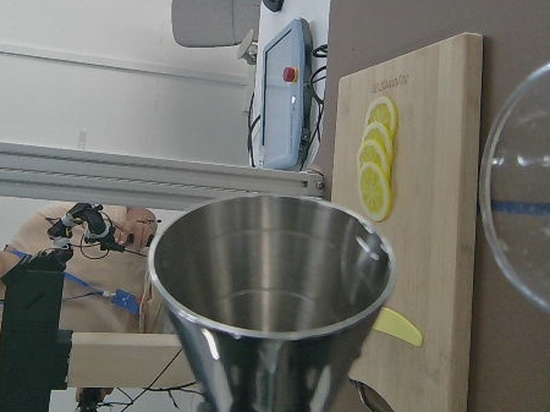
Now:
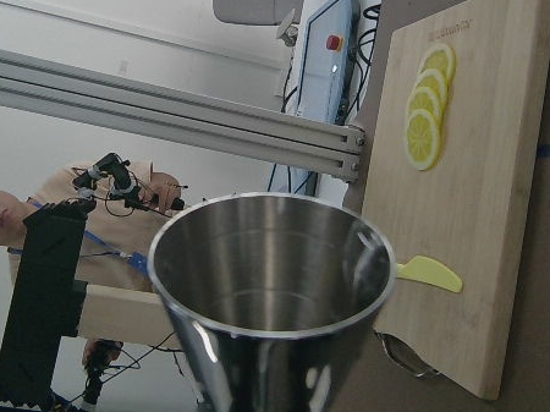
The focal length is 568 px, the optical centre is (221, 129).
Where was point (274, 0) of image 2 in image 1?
[232, 20]
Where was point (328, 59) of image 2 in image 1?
[286, 90]
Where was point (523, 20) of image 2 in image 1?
[453, 81]
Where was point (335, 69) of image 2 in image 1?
[294, 100]
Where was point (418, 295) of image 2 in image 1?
[385, 345]
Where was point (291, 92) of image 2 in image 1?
[255, 119]
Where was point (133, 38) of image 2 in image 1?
[97, 69]
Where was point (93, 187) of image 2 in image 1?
[68, 235]
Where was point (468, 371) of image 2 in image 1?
out of view
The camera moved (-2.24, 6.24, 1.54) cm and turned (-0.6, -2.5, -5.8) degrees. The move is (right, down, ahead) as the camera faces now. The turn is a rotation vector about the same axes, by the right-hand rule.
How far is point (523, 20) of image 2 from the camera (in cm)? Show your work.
Same point in image 1: (453, 81)
Lens distortion: small
Corrected for the turn = (453, 81) rotated by (0.6, 2.5, 5.8) degrees = (487, 99)
Disparity in y = 99 - 20 = 79 px
Pixels from centre = 99 - 129 = -30 px
Depth = (focal length * move down - pixels from centre * move ahead) / disparity = (568 * 6.24 - (-30) * 1.54) / 79 = (3544.32 - (-46.2)) / 79 = 3590.52 / 79 = 45.4 cm
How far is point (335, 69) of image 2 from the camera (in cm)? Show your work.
Same point in image 1: (294, 100)
Lens distortion: small
Corrected for the turn = (294, 100) rotated by (0.6, 2.5, 5.8) degrees = (322, 103)
Disparity in y = 103 - 69 = 34 px
Pixels from centre = 103 - 129 = -26 px
Depth = (focal length * move down - pixels from centre * move ahead) / disparity = (568 * 6.24 - (-26) * 1.54) / 34 = (3544.32 - (-40.04)) / 34 = 3584.36 / 34 = 105.4 cm
